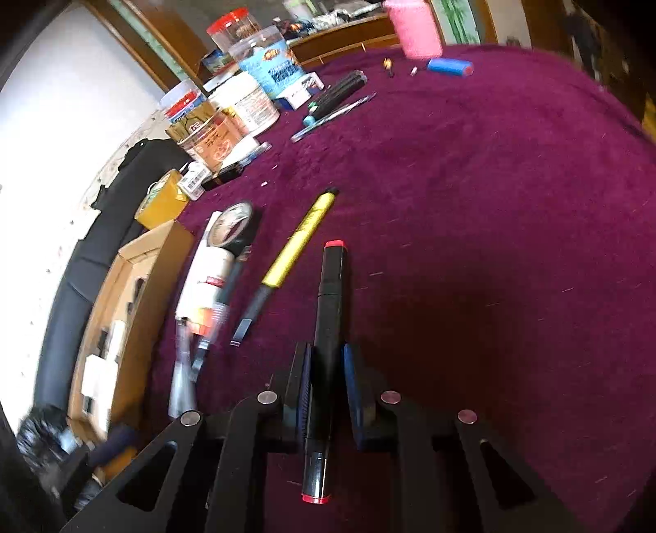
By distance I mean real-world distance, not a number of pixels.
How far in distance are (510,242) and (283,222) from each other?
0.175 meters

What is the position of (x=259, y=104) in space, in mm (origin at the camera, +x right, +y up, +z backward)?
(-105, 286, -322)

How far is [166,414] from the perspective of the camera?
0.168 metres

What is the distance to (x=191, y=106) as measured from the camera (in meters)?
0.251

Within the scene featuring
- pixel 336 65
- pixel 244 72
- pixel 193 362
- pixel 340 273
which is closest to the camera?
pixel 340 273

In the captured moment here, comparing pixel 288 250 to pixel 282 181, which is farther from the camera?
pixel 282 181

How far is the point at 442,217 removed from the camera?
0.484ft

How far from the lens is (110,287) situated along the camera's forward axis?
0.311 meters

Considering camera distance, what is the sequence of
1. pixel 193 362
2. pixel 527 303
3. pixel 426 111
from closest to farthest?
pixel 527 303
pixel 193 362
pixel 426 111

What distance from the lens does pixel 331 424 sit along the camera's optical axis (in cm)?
10.5

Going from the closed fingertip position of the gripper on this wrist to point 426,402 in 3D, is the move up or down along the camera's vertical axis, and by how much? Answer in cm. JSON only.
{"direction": "down", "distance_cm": 2.1}

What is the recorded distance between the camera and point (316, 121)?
278 mm

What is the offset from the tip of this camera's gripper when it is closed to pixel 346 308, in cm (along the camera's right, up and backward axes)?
(1.1, 2.2, -1.2)

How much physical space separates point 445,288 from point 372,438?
0.092 meters

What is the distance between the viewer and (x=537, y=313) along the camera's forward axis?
0.314 ft

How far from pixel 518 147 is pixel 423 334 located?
18.3 cm

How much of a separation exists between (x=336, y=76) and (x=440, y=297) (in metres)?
0.488

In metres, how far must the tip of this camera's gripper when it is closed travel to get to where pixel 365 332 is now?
0.024

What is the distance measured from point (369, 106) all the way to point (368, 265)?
24.1 centimetres

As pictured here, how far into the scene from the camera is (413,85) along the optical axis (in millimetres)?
256

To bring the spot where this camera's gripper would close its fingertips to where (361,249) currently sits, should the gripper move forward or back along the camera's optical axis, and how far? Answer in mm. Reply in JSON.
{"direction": "forward", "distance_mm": 33}

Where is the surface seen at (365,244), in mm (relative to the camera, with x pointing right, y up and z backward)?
(27, 24, -163)

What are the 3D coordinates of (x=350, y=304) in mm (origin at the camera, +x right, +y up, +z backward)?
(15, -13, -147)

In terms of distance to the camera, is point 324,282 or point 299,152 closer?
point 324,282

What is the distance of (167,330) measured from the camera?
218 mm

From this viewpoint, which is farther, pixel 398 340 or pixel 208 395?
pixel 208 395

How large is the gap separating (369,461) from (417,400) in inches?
1.55
